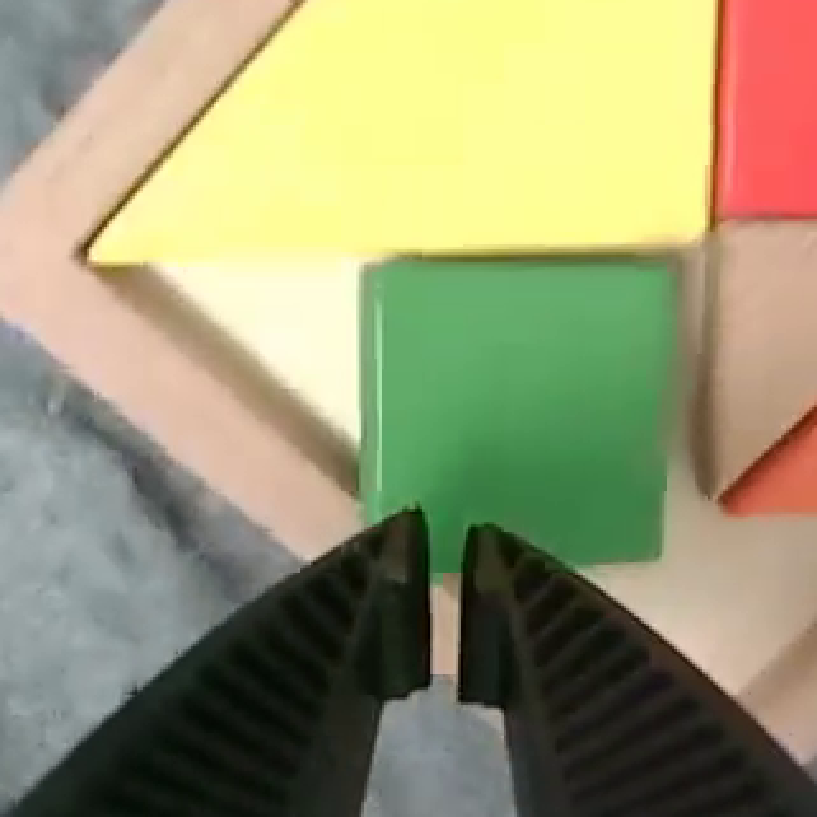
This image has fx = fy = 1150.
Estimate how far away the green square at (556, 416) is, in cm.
13.6
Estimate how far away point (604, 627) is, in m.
0.106
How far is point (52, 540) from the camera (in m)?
0.145
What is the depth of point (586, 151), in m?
0.128
